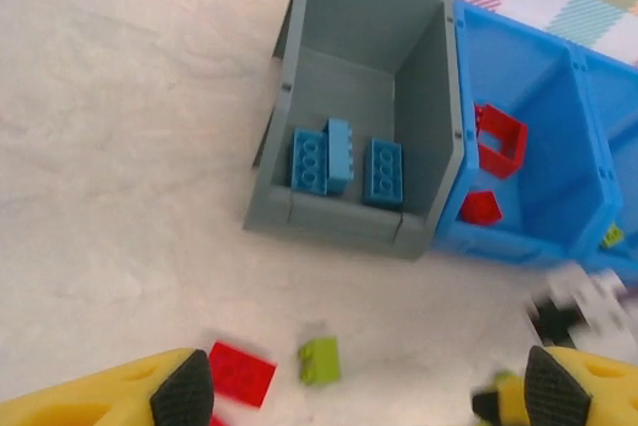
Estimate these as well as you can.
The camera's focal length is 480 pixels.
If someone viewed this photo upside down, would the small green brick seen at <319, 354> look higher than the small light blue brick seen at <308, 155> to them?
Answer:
yes
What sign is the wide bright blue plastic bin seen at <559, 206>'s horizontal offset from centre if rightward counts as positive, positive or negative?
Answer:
positive
